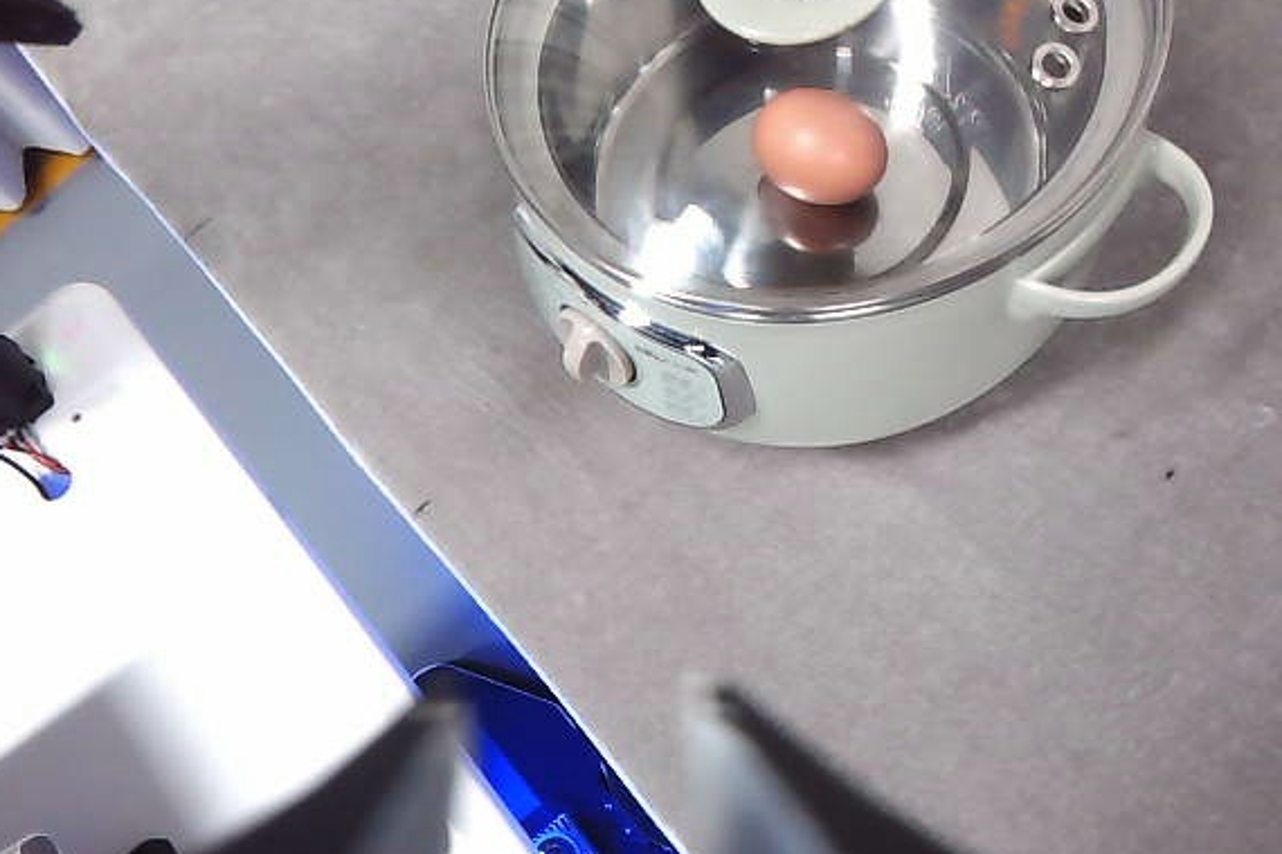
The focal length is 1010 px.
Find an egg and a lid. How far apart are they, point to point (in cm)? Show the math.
Egg: at (819, 147), depth ≈ 41.6 cm
Lid: at (1004, 79), depth ≈ 41.6 cm
Offset across the image ≈ 8.0 cm
Depth offset = 41.6 − 41.6 = 0.0 cm
Distance = √(offset across the image² + depth offset²) = √(8.0² + 0.0²) = 8.0 cm
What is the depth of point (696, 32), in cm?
47.3
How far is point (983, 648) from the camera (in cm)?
41.6
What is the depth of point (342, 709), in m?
0.45
